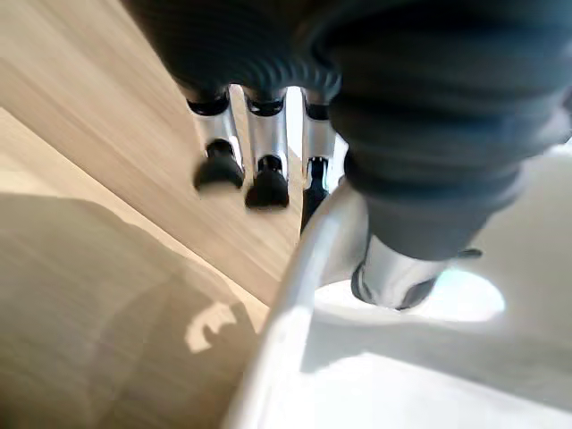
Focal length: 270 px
The distance from the camera to point 542,241 comes out to 10cm.
From the lens, point 204,408 is about 11cm away.
From point 542,241 to point 526,300 it is 2cm.
Seen from the camera, point 526,300 lies at a depth of 10cm.
